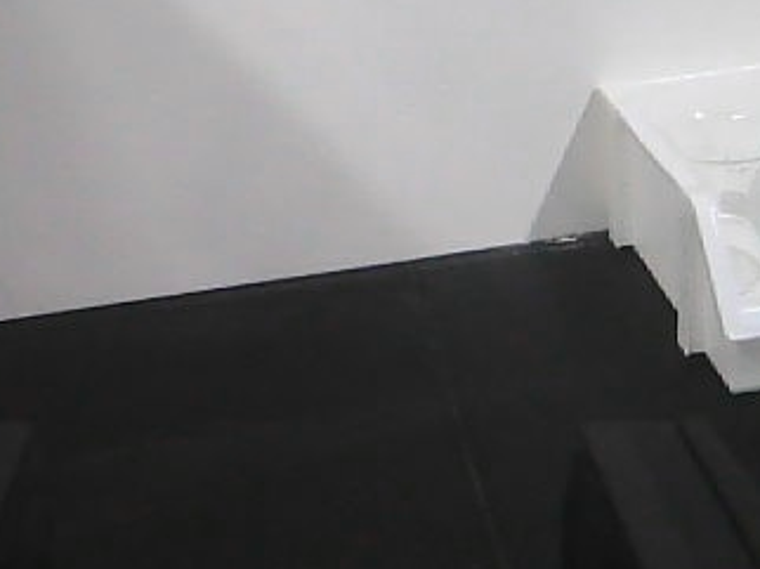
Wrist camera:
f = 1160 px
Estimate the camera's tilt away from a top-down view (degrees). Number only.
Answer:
59
